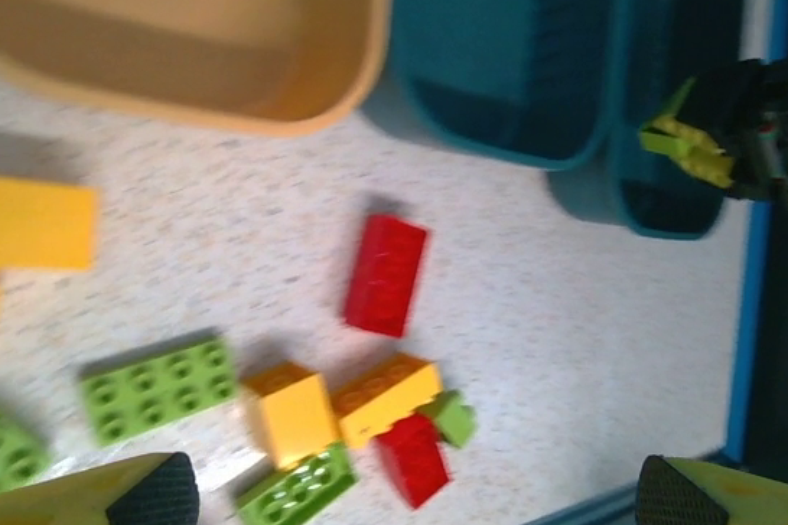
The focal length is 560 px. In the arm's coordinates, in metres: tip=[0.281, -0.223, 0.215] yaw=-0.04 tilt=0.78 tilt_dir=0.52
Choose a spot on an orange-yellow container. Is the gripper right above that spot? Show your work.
Orange-yellow container: pixel (256, 32)
Where the gripper would land: (128, 321)
Error right in the image: about 0.059 m
Error up in the image: about 0.134 m
Image right, in the arm's axes = (cos(yaw), sin(yaw)) = (cos(-0.04), sin(-0.04)) = (0.999, -0.040)
Image up, in the arm's axes = (-sin(yaw), cos(yaw)) = (0.040, 0.999)
Move = error right * image right + error up * image up = 0.059 * (0.999, -0.040) + 0.134 * (0.040, 0.999) = (0.064, 0.132) m
New position = tip + move = (0.281, -0.223) + (0.064, 0.132) = (0.345, -0.091) m
Distance to move = sqrt(0.064^2 + 0.132^2) = 0.147 m
Lined up (within 0.02 m)? 0.147 >= 0.02, so no
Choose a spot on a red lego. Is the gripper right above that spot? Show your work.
Red lego: pixel (390, 250)
Where the gripper would land: (128, 321)
Error right in the image: about 0.127 m
Error up in the image: about 0.029 m
Image right, in the arm's axes = (cos(yaw), sin(yaw)) = (cos(-0.04), sin(-0.04)) = (0.999, -0.040)
Image up, in the arm's axes = (-sin(yaw), cos(yaw)) = (0.040, 0.999)
Move = error right * image right + error up * image up = 0.127 * (0.999, -0.040) + 0.029 * (0.040, 0.999) = (0.128, 0.024) m
New position = tip + move = (0.281, -0.223) + (0.128, 0.024) = (0.409, -0.199) m
Distance to move = sqrt(0.128^2 + 0.024^2) = 0.130 m
Lined up (within 0.02 m)? 0.130 >= 0.02, so no
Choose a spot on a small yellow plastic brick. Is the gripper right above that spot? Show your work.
Small yellow plastic brick: pixel (400, 385)
Where the gripper would land: (128, 321)
Error right in the image: about 0.127 m
Error up in the image: about -0.044 m
Image right, in the arm's axes = (cos(yaw), sin(yaw)) = (cos(-0.04), sin(-0.04)) = (0.999, -0.040)
Image up, in the arm's axes = (-sin(yaw), cos(yaw)) = (0.040, 0.999)
Move = error right * image right + error up * image up = 0.127 * (0.999, -0.040) + (-0.044) * (0.040, 0.999) = (0.125, -0.049) m
New position = tip + move = (0.281, -0.223) + (0.125, -0.049) = (0.406, -0.272) m
Distance to move = sqrt(0.125^2 + (-0.049)^2) = 0.134 m
Lined up (within 0.02 m)? 0.134 >= 0.02, so no
